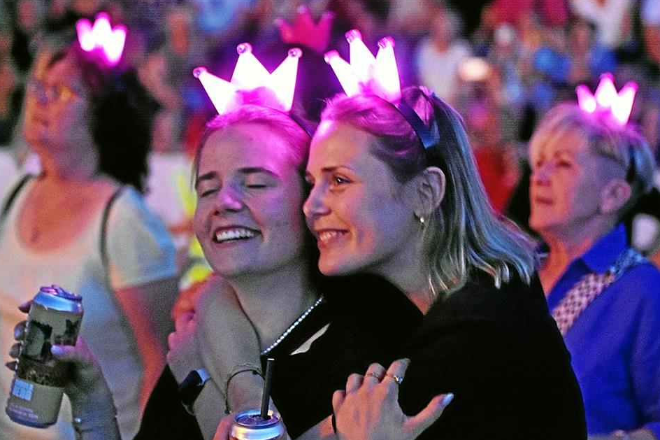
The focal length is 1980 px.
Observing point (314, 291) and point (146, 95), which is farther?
point (146, 95)

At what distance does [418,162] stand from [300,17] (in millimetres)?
1551

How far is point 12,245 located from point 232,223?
1817 millimetres

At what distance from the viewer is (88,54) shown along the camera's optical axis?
5.67 meters

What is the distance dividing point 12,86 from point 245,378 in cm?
1209

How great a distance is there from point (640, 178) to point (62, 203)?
1.65 metres

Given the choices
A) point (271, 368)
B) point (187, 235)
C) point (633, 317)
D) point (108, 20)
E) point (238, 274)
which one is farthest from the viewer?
point (187, 235)

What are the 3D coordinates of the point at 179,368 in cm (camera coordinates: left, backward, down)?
(30, -390, 29)

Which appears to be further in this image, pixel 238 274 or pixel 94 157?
pixel 94 157

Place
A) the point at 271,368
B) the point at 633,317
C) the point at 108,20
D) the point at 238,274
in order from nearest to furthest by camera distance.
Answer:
the point at 271,368 < the point at 238,274 < the point at 633,317 < the point at 108,20

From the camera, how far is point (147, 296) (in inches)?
209

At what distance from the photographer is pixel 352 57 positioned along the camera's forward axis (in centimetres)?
391

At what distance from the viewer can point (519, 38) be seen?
1601 centimetres

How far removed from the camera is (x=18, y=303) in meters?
5.27

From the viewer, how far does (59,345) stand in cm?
375

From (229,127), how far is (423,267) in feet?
1.95

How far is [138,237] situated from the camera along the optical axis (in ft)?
17.6

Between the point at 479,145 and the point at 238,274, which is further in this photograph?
the point at 479,145

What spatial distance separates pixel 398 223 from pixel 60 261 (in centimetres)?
194

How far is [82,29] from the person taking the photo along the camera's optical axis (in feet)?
18.9

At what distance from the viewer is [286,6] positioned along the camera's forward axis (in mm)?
16089

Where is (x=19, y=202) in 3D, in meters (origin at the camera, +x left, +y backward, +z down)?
(0.90, -5.71, -0.05)

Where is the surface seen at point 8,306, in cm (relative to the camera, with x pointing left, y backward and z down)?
(86, -530, 23)
